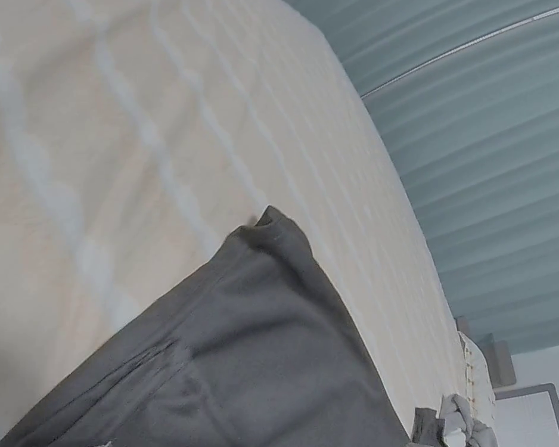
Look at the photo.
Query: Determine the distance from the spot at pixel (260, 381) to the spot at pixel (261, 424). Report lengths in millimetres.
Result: The distance is about 25 mm.
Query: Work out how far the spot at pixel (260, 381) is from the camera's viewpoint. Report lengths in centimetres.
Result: That's 16.3 cm.
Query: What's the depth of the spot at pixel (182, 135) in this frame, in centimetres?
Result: It's about 21.0 cm away.
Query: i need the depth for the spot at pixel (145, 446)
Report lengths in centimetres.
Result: The spot at pixel (145, 446) sits about 9.6 cm away.
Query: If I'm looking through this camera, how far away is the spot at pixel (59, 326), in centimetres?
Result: Close to 9.8 cm.
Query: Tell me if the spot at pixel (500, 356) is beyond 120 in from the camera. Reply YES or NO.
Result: NO
